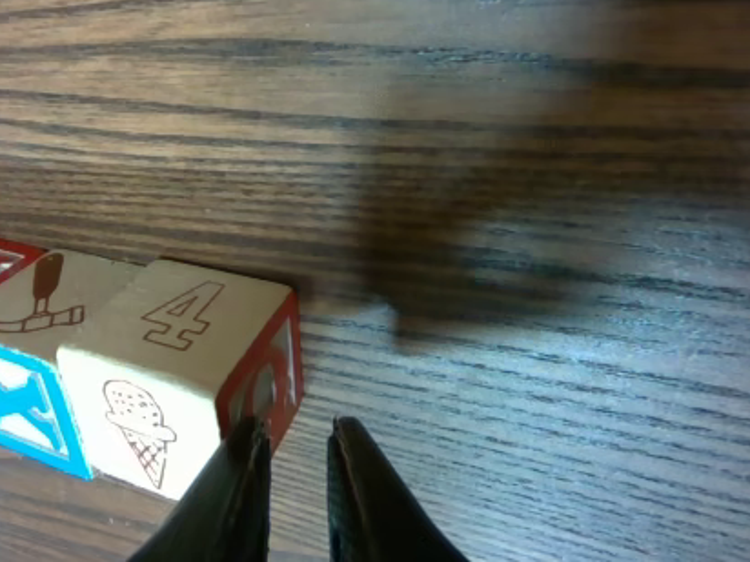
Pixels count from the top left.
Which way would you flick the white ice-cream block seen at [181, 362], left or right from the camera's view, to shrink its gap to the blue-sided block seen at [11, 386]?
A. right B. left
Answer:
B.
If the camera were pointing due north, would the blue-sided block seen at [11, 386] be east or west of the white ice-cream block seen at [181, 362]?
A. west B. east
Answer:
A.
